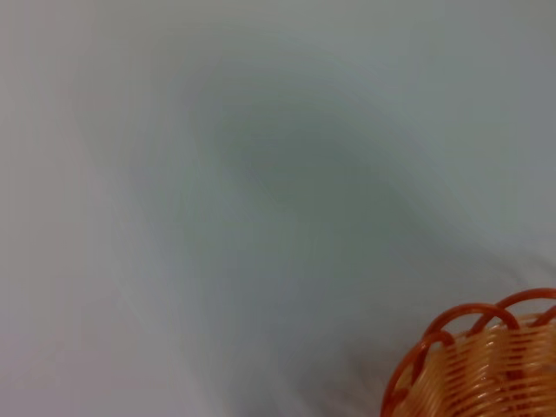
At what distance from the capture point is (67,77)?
310 millimetres

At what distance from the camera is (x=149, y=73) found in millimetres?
301

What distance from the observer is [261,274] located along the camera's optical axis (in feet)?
0.832

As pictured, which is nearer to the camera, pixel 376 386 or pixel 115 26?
pixel 376 386

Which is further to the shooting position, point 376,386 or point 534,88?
point 534,88

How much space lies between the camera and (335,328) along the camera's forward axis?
246mm

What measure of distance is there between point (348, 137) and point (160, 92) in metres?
0.107

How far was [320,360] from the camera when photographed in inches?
9.48

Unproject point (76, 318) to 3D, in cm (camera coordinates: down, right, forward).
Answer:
(5.1, -9.2, 25.3)

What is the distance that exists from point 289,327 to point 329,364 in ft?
0.079

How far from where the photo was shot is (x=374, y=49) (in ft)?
1.046

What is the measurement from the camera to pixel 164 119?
0.947ft

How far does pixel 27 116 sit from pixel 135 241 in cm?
10.6

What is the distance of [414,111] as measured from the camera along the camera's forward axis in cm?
30.1

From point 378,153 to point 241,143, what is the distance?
74 mm

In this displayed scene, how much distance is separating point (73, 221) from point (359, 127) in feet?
0.525

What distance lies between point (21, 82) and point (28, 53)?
0.82 inches

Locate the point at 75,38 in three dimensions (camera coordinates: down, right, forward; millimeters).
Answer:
(-102, -117, 317)

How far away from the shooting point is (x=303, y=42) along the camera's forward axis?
31.6 centimetres

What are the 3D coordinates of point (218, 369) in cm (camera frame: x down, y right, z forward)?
(7.1, -2.4, 23.7)
